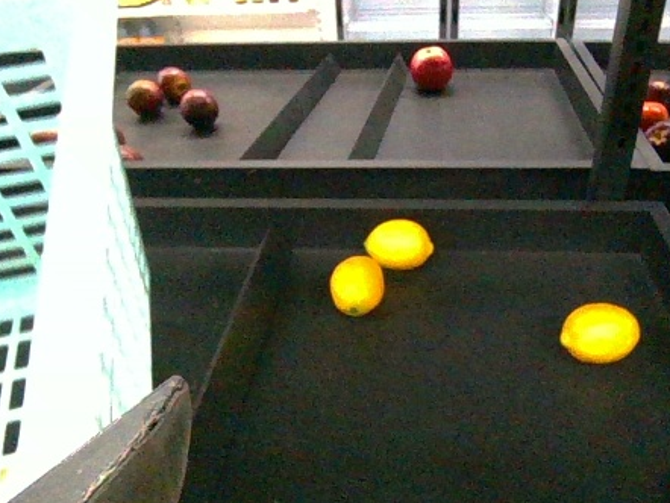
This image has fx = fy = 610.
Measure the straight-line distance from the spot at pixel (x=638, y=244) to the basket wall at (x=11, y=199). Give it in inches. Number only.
30.1

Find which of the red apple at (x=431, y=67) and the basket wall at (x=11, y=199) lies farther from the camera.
red apple

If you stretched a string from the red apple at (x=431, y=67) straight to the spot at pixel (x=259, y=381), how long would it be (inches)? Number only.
36.7

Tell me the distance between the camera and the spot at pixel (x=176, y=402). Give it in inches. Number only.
3.9

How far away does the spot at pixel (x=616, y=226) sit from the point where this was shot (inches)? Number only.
31.9

